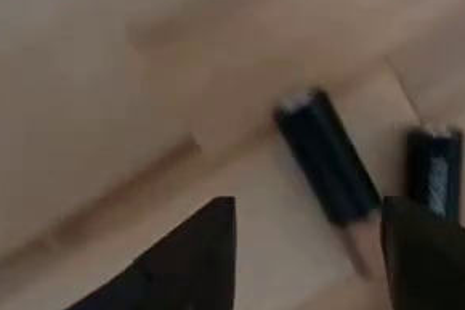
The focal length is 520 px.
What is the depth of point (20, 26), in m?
0.115
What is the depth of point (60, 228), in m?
0.124
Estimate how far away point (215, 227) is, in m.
0.087
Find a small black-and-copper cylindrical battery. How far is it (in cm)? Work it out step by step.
Location: (308, 119)
Edges: (316, 196), (365, 170)
Size in pixels = √((365 - 316)² + (196 - 170)²) = 55 px
Actual size ≈ 1.4 cm
Distance = focal length × actual size / size in pixels = 520 × 1.4 / 55 = 13.2 cm
